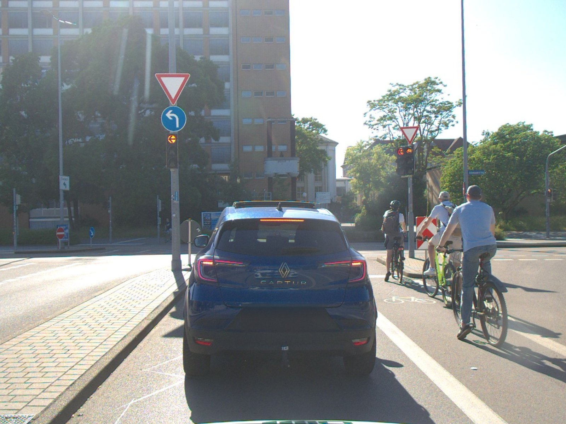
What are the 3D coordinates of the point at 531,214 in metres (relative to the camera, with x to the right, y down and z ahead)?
(24.39, 0.21, 56.33)

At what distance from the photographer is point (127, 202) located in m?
51.0

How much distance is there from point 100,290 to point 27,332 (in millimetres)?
4424

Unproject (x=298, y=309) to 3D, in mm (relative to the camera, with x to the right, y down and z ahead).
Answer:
(132, 780, 4798)

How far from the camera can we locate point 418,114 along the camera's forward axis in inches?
2755

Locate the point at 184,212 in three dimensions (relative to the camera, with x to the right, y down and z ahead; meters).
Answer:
(-10.13, 0.08, 58.74)

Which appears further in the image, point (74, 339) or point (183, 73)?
point (183, 73)

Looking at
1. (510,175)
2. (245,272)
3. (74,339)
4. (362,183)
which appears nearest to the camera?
(245,272)

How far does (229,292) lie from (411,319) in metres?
4.05

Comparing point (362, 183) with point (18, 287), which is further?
point (362, 183)

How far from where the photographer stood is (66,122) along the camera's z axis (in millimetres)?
49759

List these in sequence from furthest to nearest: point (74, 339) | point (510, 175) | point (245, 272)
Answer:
point (510, 175)
point (74, 339)
point (245, 272)

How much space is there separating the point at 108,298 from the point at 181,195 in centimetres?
4427

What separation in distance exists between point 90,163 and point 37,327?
4399 cm

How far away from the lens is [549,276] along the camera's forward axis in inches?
522

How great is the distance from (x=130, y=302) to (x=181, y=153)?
45.5 m

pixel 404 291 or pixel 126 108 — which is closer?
pixel 404 291

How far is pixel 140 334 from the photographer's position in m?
6.61

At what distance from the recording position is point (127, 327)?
6.93 m

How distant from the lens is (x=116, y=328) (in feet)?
22.4

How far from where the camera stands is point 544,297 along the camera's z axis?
33.6 ft

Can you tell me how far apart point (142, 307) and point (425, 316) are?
13.6 feet

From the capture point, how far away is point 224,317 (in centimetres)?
480
